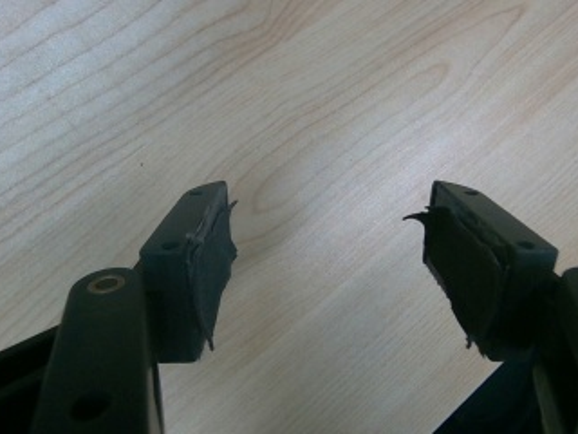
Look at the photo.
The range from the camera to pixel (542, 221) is 18.2 centimetres.
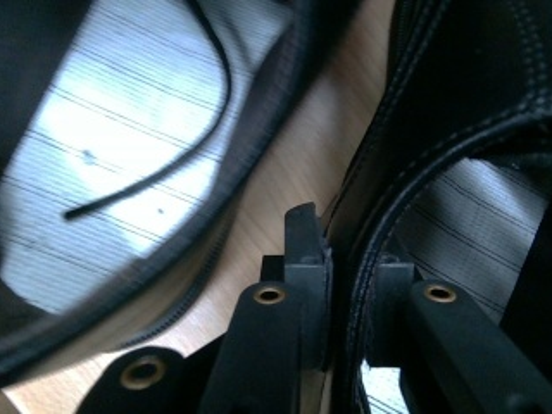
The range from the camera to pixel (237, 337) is 6.2 centimetres.
